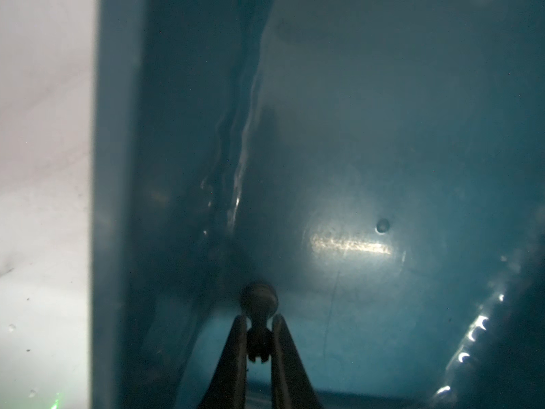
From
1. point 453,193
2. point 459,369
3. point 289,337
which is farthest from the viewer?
point 459,369

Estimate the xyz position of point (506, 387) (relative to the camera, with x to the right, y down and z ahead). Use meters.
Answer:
(0.113, 0.083, 0.120)

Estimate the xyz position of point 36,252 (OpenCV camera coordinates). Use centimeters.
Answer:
(-10.9, 2.1, 10.0)

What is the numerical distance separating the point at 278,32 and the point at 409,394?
7.31 inches

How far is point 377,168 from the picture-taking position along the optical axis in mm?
98

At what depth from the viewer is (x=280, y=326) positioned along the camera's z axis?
0.285ft

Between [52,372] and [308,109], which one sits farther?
[52,372]

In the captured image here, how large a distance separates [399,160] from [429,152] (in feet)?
0.04

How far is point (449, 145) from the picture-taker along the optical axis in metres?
0.10

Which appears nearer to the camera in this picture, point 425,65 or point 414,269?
point 425,65

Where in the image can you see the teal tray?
(378, 124)

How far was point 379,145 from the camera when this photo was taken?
0.312 feet

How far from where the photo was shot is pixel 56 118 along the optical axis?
0.278 feet

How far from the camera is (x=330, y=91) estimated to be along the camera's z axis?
8.7 cm

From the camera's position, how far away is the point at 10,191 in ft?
0.30

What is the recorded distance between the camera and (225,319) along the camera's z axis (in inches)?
4.43

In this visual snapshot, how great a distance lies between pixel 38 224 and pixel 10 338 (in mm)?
67

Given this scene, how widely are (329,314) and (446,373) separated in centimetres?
7.9

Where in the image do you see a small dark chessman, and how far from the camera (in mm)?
(259, 300), 107 mm
